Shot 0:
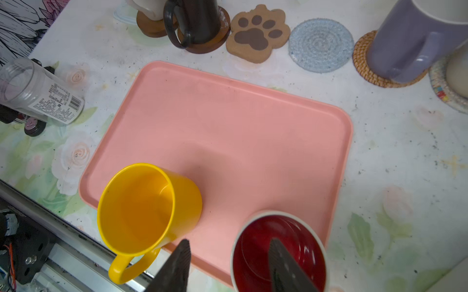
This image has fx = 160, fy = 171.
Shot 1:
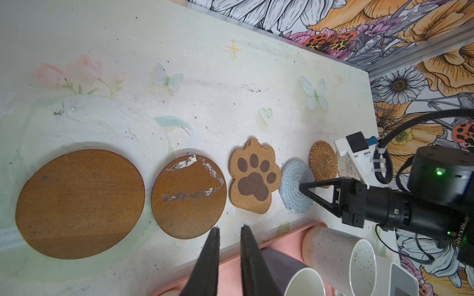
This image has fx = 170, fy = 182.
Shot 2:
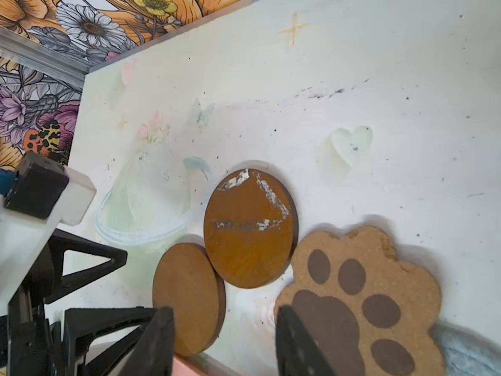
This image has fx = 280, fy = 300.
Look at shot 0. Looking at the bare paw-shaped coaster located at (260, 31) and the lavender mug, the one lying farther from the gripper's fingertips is the bare paw-shaped coaster.
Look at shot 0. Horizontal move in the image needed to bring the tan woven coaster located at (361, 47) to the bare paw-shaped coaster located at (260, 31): left.
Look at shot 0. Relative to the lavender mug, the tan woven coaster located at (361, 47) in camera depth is farther.
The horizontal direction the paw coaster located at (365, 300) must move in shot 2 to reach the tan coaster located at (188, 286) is left.
